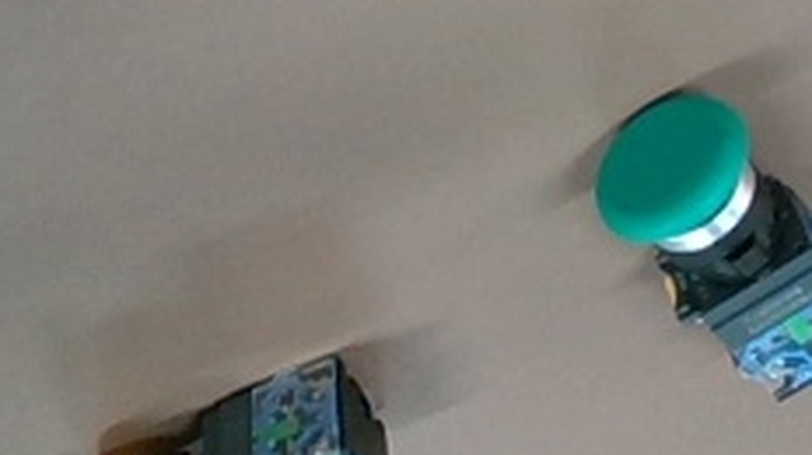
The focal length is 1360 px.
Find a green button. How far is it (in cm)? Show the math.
Pixel: (673, 166)
Opposite edges: (637, 240), (707, 99)
Size in the image = sqrt((707 - 637)**2 + (240 - 99)**2) = 157 px
Actual size ~ 3.6 cm
Distance = focal length * actual size / size in the image = 1360 * 3.6 / 157 = 31.2 cm
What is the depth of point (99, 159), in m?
0.30
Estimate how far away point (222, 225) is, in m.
0.32
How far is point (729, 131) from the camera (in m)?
0.30
